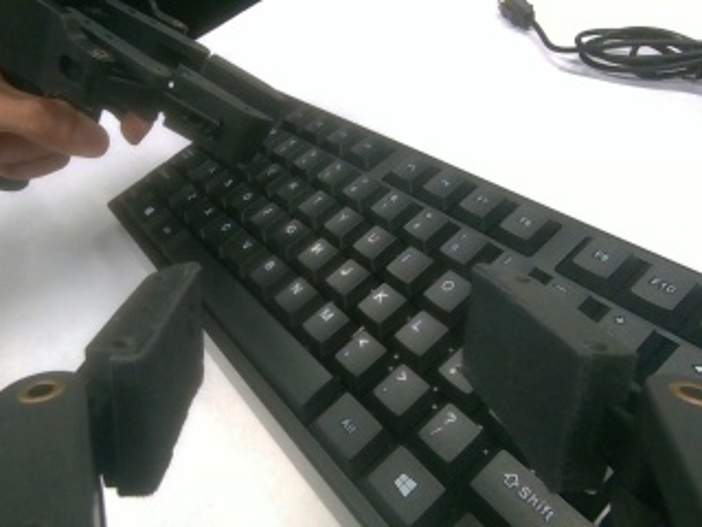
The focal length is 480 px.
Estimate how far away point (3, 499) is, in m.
0.05
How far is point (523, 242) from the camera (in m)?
0.17
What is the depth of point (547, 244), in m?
0.17
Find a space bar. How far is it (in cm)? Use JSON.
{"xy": [303, 383], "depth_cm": 16.3}
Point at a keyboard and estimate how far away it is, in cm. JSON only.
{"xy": [338, 233], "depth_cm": 20.1}
